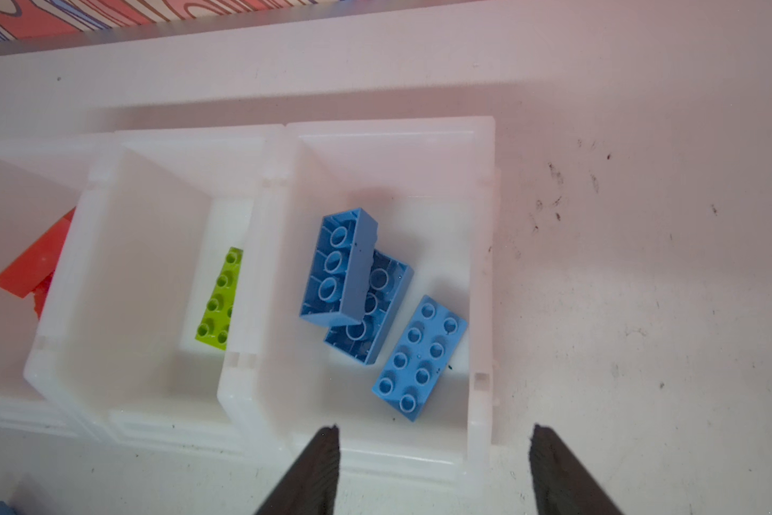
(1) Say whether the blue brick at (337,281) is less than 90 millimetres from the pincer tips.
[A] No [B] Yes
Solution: [A] No
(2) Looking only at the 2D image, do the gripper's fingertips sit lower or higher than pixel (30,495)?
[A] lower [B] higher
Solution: [B] higher
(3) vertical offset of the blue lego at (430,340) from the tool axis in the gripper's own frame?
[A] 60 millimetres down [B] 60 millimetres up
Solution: [A] 60 millimetres down
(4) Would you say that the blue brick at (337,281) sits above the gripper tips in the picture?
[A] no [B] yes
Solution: [B] yes
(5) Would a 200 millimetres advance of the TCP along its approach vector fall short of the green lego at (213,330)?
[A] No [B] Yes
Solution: [A] No
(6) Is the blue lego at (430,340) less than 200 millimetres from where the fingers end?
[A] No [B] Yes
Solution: [B] Yes
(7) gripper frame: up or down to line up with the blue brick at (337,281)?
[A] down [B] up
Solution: [A] down
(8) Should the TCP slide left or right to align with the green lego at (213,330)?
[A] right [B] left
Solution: [B] left
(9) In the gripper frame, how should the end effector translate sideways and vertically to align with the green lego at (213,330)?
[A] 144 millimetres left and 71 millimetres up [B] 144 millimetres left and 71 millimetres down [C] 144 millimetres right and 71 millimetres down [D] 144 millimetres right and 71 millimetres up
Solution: [B] 144 millimetres left and 71 millimetres down
